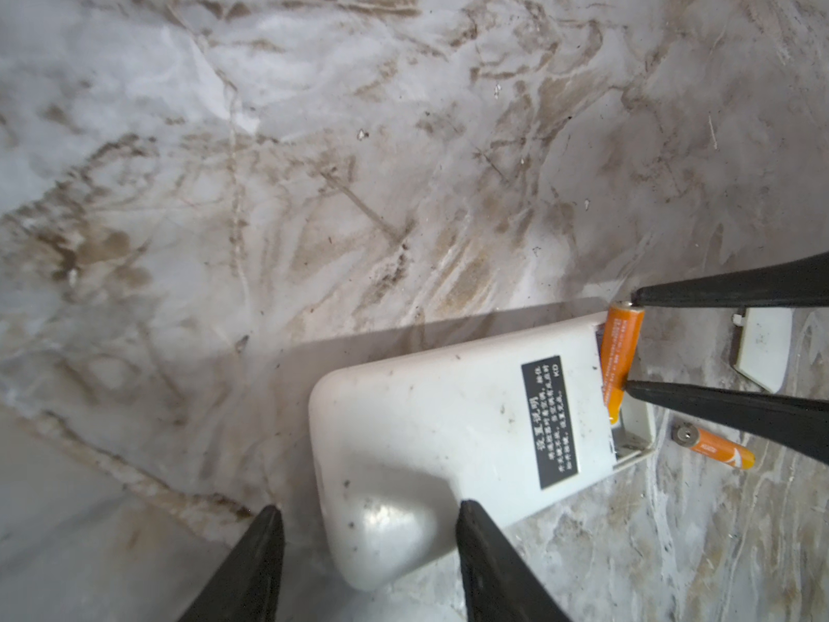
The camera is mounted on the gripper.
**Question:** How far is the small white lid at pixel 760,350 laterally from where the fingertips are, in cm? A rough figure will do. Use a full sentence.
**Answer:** I need to move sideways to line up with the small white lid at pixel 760,350, and the move is 20 cm to the right.

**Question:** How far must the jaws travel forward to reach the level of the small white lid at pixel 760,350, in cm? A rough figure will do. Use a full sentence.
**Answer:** The gripper's remaining advance to be level with the small white lid at pixel 760,350 is 9 cm.

